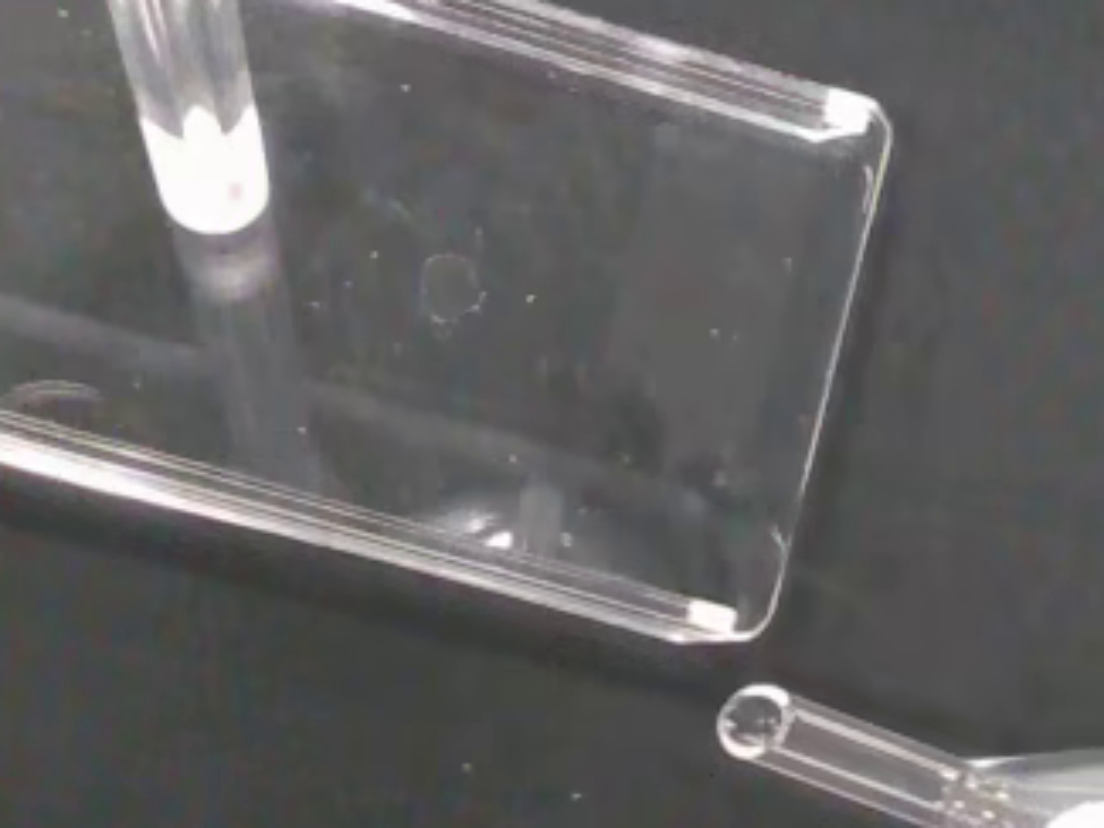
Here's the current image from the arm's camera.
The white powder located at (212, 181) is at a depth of 30.7 cm.
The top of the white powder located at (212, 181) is 3.5 cm above the table.
